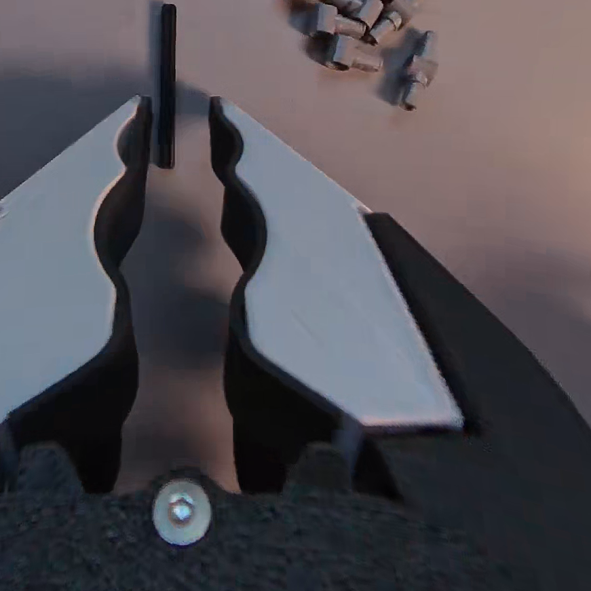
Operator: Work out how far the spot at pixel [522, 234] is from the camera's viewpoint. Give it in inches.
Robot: 6.8in
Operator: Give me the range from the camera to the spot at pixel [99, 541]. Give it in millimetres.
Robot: 54mm
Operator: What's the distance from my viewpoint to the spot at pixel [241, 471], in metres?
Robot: 0.162m
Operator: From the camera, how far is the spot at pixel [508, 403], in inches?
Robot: 3.0in
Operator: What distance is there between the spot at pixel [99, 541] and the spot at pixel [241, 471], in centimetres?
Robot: 11.1cm
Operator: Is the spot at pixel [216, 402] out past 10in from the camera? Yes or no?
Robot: no
